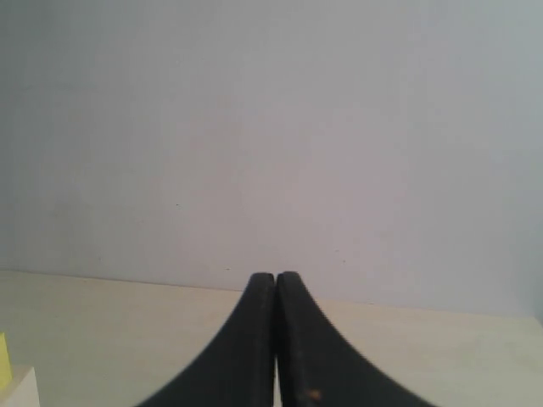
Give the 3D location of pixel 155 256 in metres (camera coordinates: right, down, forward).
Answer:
(-0.217, 0.132, 0.795)

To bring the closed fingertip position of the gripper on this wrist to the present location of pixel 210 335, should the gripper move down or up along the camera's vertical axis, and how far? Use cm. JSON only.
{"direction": "down", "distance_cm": 20.4}

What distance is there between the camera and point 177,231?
0.77 meters

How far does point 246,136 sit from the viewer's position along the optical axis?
27.47 inches

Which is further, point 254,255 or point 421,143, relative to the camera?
point 254,255

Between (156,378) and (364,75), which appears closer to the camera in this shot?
(156,378)

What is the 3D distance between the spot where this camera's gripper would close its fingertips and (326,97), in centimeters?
57.7

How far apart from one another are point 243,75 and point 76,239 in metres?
0.45

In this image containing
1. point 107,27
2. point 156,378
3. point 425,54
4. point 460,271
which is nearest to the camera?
point 156,378

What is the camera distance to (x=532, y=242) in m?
0.70

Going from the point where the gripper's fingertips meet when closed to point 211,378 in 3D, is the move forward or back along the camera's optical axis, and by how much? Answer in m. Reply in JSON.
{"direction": "back", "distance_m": 0.051}

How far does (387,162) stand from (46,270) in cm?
68.5

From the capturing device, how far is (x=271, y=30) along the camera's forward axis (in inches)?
25.17

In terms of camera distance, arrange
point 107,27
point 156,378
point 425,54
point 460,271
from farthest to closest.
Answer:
point 460,271, point 107,27, point 425,54, point 156,378

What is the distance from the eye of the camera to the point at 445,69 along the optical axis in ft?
2.06

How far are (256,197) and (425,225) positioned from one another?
0.953ft

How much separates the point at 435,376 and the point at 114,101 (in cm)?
65.6

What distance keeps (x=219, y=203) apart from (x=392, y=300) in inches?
14.15

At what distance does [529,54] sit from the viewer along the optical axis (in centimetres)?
60.8

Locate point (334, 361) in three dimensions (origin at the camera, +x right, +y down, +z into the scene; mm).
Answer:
(11, 30, 74)

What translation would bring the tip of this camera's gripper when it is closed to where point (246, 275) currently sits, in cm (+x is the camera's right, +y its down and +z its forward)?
(-4.6, 13.3, 66.5)

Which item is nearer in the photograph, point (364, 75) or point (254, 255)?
point (364, 75)

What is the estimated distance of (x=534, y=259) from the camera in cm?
70.5

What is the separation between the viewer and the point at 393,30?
0.62 metres

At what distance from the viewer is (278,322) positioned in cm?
9.8

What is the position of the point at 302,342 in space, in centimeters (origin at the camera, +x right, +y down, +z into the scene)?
(0.6, 3.0, 8.0)

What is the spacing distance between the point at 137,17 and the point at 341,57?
1.059 feet
